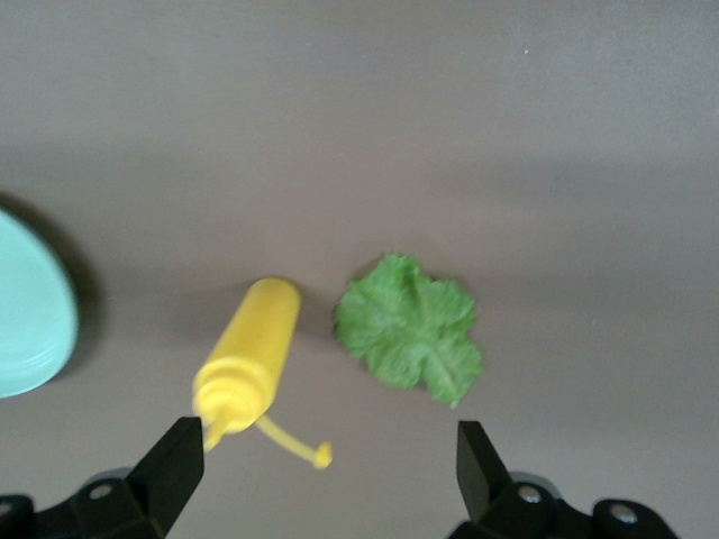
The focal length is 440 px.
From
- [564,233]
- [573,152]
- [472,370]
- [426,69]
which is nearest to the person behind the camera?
[426,69]

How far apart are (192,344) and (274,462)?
16.2 cm

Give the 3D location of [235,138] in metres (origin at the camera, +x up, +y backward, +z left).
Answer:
(0.104, -0.338, 0.099)

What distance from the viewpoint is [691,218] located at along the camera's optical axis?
0.366 meters

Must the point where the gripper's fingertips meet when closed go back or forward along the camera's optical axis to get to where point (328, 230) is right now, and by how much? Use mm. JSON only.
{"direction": "forward", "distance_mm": 203}

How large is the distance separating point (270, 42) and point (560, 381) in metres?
0.397

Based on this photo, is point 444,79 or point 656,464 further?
point 656,464

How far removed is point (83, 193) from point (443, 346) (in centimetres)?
33.5

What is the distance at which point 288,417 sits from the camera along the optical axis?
1.452 ft

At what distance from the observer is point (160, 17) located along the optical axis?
1.005 ft

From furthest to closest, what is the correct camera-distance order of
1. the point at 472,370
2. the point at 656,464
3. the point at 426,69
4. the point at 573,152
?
the point at 656,464
the point at 472,370
the point at 573,152
the point at 426,69

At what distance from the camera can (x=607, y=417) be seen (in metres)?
0.446

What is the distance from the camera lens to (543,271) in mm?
383

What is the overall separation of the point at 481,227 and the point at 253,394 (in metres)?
0.227

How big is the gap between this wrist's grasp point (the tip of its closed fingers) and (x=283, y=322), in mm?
172

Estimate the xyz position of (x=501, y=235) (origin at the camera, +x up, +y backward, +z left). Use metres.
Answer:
(0.031, -0.370, -0.119)

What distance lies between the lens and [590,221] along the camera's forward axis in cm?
36.6

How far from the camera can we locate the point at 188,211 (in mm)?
360

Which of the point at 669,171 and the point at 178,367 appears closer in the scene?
the point at 669,171

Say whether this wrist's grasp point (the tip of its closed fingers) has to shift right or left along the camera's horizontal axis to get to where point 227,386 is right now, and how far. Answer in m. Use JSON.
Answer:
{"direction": "left", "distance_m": 0.068}

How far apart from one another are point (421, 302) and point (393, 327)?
37 millimetres

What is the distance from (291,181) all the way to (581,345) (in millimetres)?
309

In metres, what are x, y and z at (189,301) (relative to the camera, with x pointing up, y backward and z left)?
(-0.027, -0.391, 0.156)

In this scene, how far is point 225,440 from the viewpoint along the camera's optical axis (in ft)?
1.489

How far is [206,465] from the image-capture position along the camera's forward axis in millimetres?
466

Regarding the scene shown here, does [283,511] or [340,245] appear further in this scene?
[283,511]

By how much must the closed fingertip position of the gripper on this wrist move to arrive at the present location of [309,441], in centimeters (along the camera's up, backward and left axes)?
(-11.9, -29.1, 4.5)
